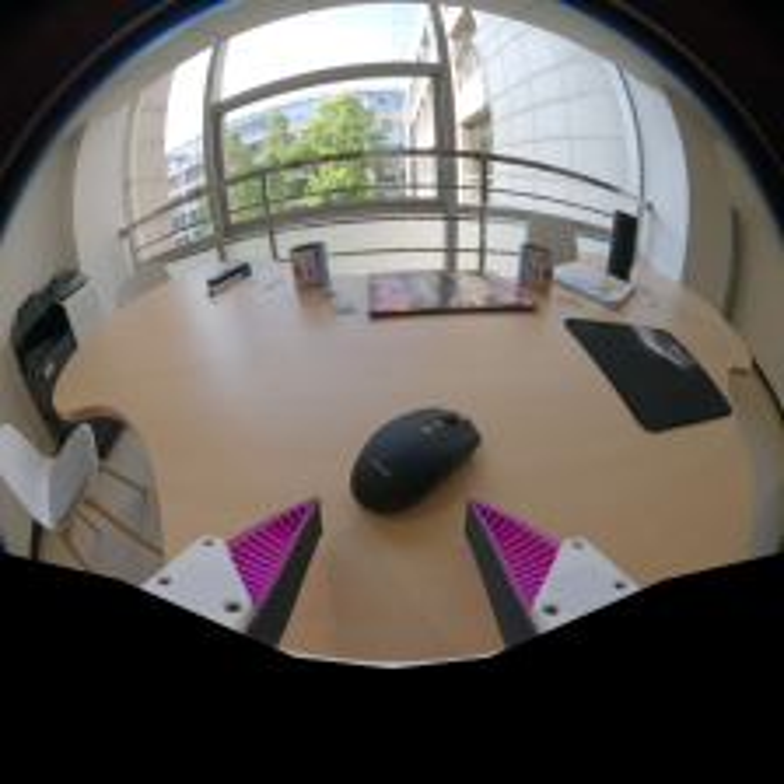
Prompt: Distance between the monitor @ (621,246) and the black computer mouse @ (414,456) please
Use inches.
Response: 34.3 inches

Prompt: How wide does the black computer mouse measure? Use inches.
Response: 2.1 inches

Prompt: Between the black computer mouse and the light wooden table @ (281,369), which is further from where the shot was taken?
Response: the light wooden table

